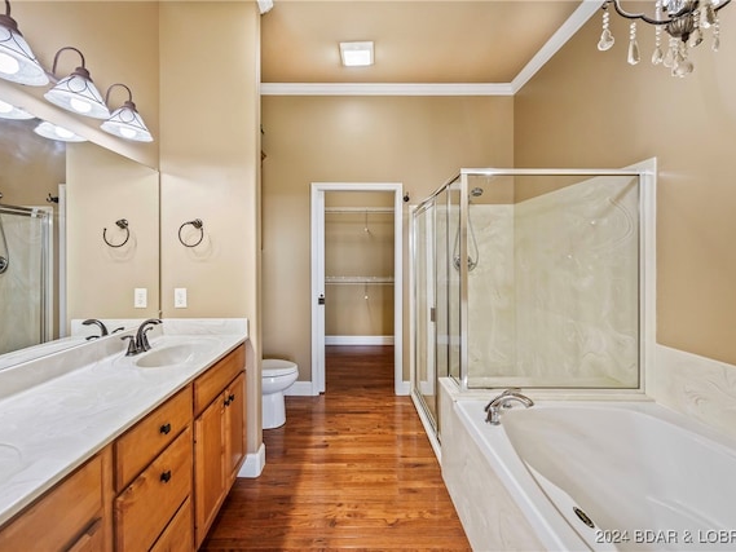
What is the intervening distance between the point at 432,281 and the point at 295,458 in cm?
161

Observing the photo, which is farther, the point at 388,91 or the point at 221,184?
the point at 388,91

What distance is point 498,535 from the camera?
3.69ft

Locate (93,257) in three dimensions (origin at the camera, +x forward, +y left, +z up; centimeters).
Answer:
(158, 131, 9)

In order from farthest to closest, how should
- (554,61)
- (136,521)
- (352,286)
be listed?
(352,286), (554,61), (136,521)

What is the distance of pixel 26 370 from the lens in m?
1.18

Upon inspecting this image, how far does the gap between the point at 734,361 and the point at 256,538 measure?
6.88 ft

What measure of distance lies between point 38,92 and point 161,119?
727 millimetres

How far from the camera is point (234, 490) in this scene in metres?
1.85

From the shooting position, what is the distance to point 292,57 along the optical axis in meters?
2.63

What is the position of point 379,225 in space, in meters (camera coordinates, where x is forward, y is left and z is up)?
(4.99, -0.17, 0.76)

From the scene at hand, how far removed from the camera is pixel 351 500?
1769 millimetres

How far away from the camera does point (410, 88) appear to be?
121 inches

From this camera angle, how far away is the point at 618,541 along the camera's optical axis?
116 cm

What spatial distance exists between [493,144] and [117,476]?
3431 millimetres

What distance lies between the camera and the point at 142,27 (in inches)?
72.4

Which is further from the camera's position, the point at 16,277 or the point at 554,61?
the point at 554,61

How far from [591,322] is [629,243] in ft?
1.68

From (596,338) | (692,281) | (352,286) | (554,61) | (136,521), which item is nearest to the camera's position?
(136,521)

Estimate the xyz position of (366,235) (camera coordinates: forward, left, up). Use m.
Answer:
(4.99, 0.02, 0.60)

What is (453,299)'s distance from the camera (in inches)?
86.5

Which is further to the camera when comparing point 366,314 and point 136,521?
point 366,314

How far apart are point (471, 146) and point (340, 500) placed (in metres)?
3.00
